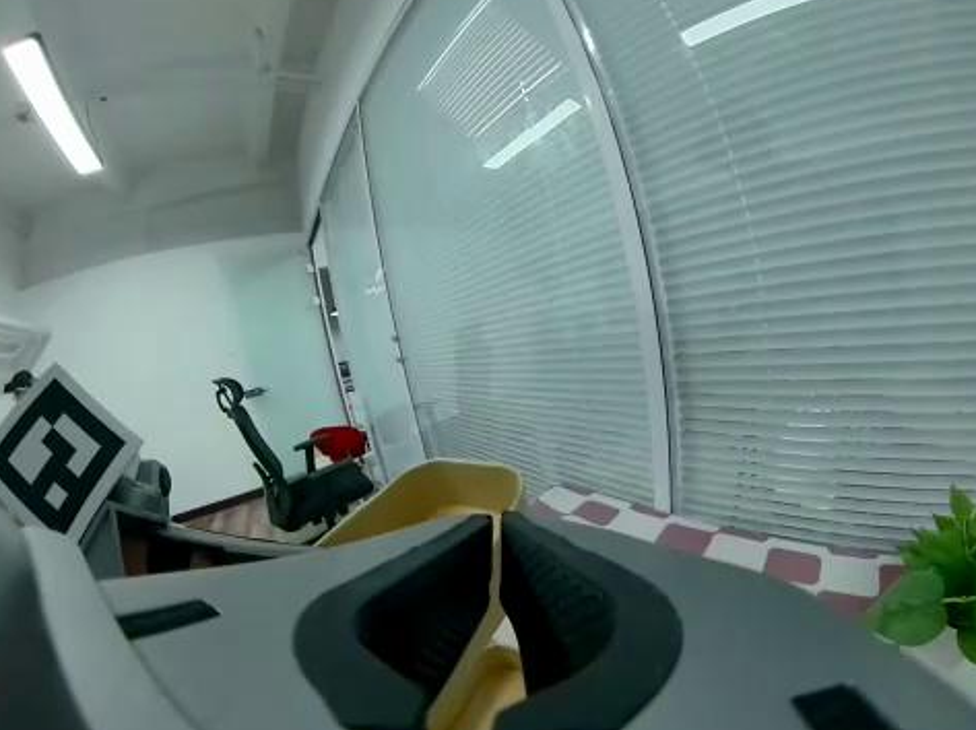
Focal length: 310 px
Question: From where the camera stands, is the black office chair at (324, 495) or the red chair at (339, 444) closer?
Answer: black office chair

